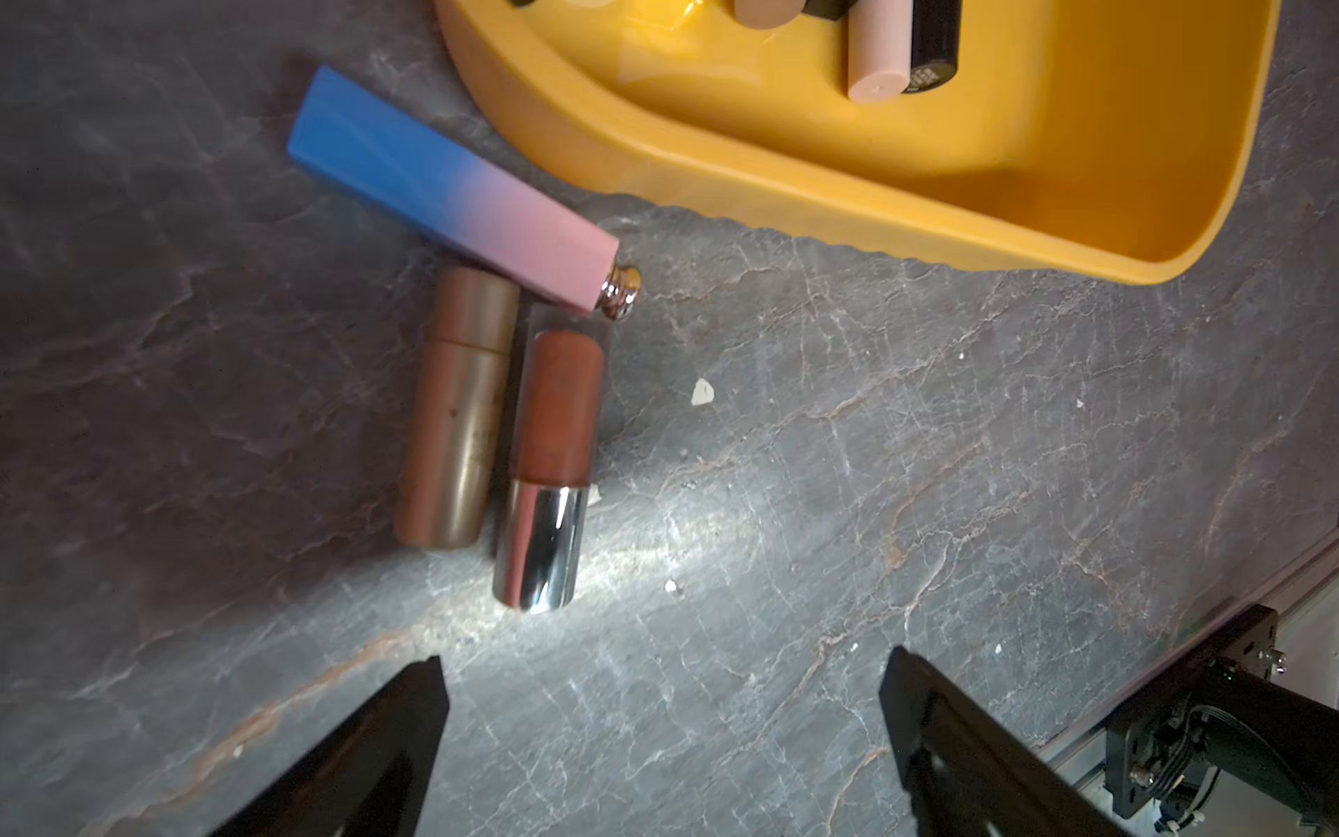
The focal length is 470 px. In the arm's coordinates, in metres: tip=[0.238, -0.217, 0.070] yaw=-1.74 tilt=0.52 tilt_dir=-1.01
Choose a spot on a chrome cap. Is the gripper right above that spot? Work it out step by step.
Chrome cap: pixel (545, 547)
Spot straight below the gripper: (589, 558)
Error right in the picture ≈ -0.018 m
Error up in the picture ≈ 0.014 m
Picture right, in the arm's axes = (cos(yaw), sin(yaw)) = (cos(-1.74), sin(-1.74)) = (-0.168, -0.986)
Picture up, in the arm's axes = (-sin(yaw), cos(yaw)) = (0.986, -0.168)
Move = error right × picture right + error up × picture up = -0.018 × (-0.168, -0.986) + 0.014 × (0.986, -0.168) = (0.017, 0.015) m
Goal = tip + move = (0.238, -0.217) + (0.017, 0.015) = (0.255, -0.202) m
Length of the move = √(0.017² + 0.015²) = 0.023 m
Lined up (within 0.02 m)? 0.023 ≥ 0.02, so no
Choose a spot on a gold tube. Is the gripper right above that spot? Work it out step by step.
Gold tube: pixel (457, 412)
Spot straight below the gripper: (589, 558)
Error right in the picture ≈ -0.037 m
Error up in the picture ≈ 0.049 m
Picture right, in the arm's axes = (cos(yaw), sin(yaw)) = (cos(-1.74), sin(-1.74)) = (-0.168, -0.986)
Picture up, in the arm's axes = (-sin(yaw), cos(yaw)) = (0.986, -0.168)
Move = error right × picture right + error up × picture up = -0.037 × (-0.168, -0.986) + 0.049 × (0.986, -0.168) = (0.055, 0.028) m
Goal = tip + move = (0.238, -0.217) + (0.055, 0.028) = (0.293, -0.189) m
Length of the move = √(0.055² + 0.028²) = 0.062 m
Lined up (within 0.02 m)? 0.062 ≥ 0.02, so no
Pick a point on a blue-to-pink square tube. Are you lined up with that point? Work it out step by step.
Blue-to-pink square tube: pixel (453, 193)
Spot straight below the gripper: (589, 558)
Error right in the picture ≈ -0.035 m
Error up in the picture ≈ 0.096 m
Picture right, in the arm's axes = (cos(yaw), sin(yaw)) = (cos(-1.74), sin(-1.74)) = (-0.168, -0.986)
Picture up, in the arm's axes = (-sin(yaw), cos(yaw)) = (0.986, -0.168)
Move = error right × picture right + error up × picture up = -0.035 × (-0.168, -0.986) + 0.096 × (0.986, -0.168) = (0.101, 0.018) m
Goal = tip + move = (0.238, -0.217) + (0.101, 0.018) = (0.339, -0.199) m
Length of the move = √(0.101² + 0.018²) = 0.103 m
Lined up (within 0.02 m)? 0.103 ≥ 0.02, so no
